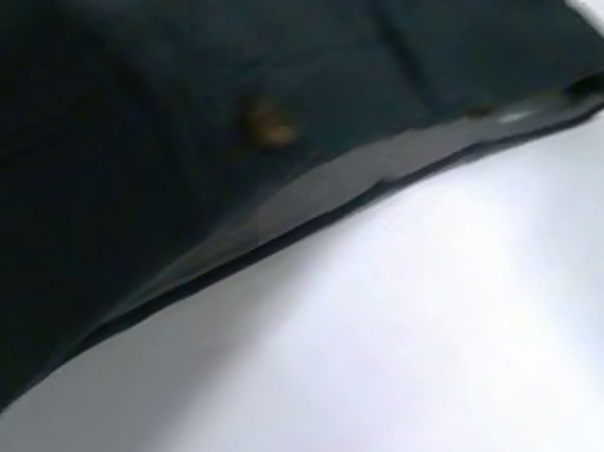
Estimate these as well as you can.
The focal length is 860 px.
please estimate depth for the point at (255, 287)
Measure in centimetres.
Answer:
23.5 centimetres.
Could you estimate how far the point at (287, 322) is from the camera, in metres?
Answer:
0.235 metres.
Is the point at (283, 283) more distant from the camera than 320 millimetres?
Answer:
No.
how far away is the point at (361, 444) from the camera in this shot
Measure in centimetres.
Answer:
22.7 centimetres.
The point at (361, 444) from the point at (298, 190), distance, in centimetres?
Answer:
7.2 centimetres.
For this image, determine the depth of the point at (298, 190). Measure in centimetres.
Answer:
25.1 centimetres.
